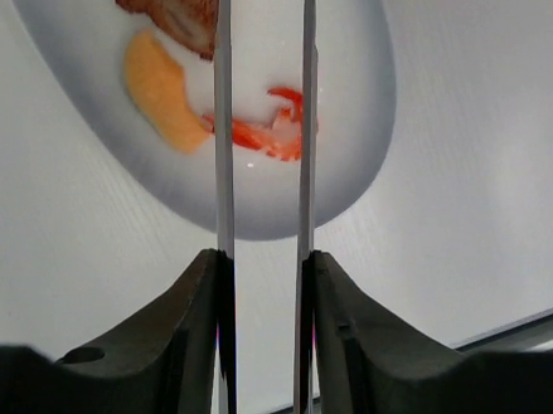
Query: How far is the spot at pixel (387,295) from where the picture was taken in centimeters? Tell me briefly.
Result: It's roughly 38.3 cm from the lens.
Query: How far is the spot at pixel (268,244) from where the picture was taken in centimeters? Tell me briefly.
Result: It's roughly 36.2 cm from the lens.
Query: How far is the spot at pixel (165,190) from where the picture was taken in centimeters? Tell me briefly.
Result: It's roughly 32.3 cm from the lens.
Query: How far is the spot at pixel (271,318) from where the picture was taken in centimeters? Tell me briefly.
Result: It's roughly 37.9 cm from the lens.
